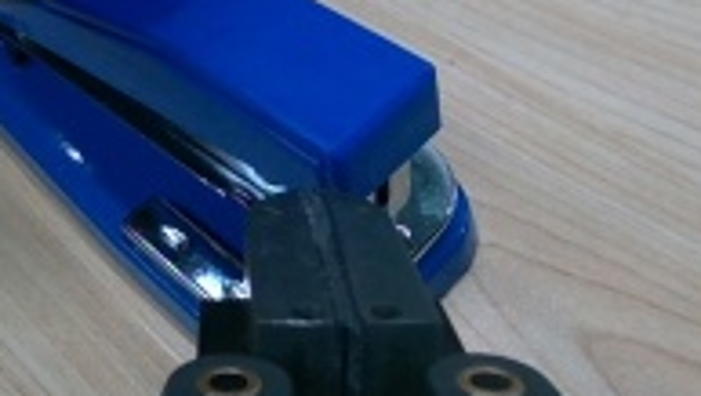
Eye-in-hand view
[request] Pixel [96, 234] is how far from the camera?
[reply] 0.160 metres
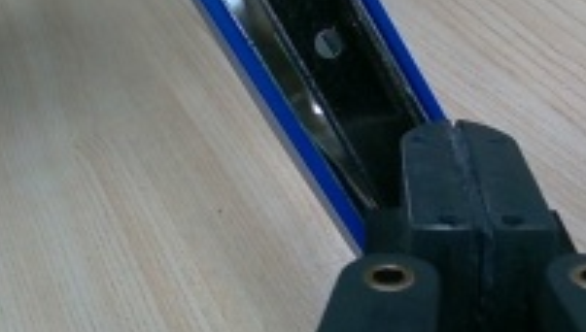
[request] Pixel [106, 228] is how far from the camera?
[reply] 0.209 metres
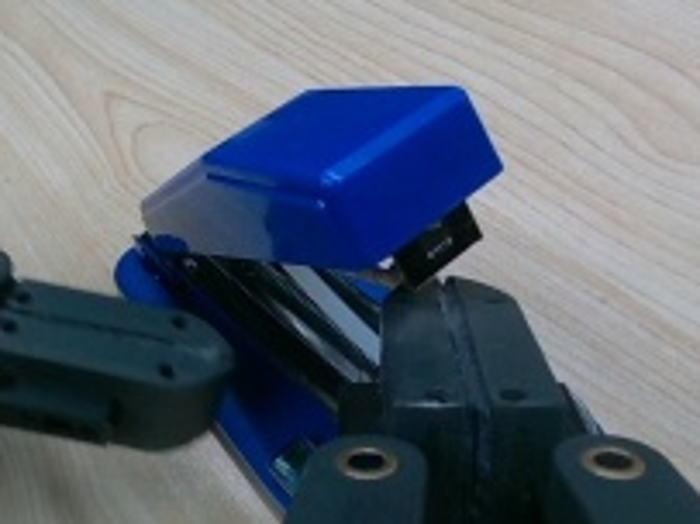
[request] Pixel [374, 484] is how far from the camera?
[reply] 0.066 metres
